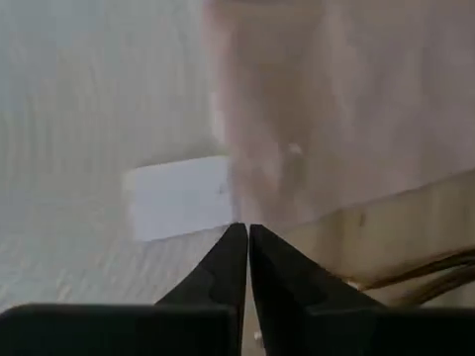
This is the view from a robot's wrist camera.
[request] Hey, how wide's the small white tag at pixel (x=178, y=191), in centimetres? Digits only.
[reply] 5.1
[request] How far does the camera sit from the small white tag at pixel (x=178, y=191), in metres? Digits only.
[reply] 0.160
